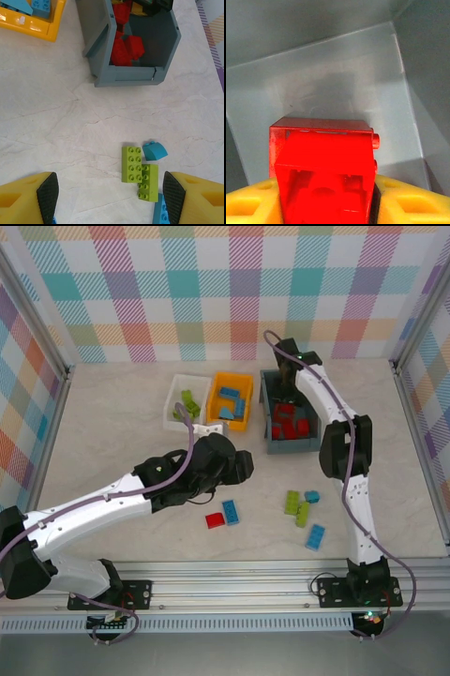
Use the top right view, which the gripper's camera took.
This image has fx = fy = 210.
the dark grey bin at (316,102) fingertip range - 6.6 cm.
